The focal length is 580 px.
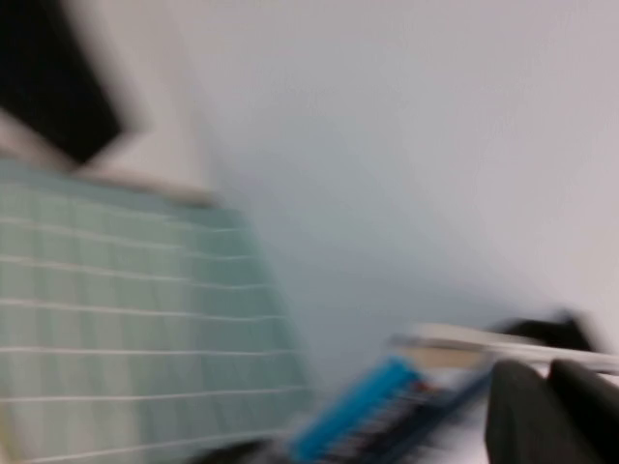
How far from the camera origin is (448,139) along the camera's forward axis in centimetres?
59.6

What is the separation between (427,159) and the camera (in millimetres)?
608

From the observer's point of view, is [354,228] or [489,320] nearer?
[489,320]

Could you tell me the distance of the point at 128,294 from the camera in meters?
0.582

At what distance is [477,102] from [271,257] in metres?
0.300

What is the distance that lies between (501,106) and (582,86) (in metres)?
0.072

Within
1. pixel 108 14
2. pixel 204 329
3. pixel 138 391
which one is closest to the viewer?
pixel 138 391

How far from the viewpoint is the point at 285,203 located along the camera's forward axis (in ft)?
2.354

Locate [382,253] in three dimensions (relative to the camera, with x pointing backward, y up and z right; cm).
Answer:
(-63.0, -1.6, 8.6)

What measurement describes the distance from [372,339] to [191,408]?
0.204 meters

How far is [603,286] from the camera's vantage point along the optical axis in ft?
1.650

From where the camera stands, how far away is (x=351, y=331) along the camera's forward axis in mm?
645

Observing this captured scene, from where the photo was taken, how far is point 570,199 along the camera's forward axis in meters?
0.521

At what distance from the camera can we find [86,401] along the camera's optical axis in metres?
0.476

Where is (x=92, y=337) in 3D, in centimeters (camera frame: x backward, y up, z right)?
(-52.1, -8.8, -18.7)

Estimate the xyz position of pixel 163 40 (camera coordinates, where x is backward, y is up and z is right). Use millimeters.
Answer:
(-840, 285, -198)

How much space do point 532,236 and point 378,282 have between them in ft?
0.543

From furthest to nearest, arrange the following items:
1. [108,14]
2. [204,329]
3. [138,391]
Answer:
[108,14] > [204,329] > [138,391]

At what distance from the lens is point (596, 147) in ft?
1.678

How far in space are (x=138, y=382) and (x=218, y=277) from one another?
192 mm

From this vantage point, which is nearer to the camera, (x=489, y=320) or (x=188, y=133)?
(x=489, y=320)

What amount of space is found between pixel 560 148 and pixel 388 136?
0.177 metres

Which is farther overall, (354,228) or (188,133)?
(188,133)
